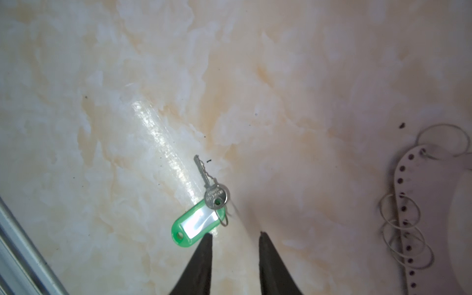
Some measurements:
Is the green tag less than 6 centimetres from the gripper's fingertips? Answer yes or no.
yes
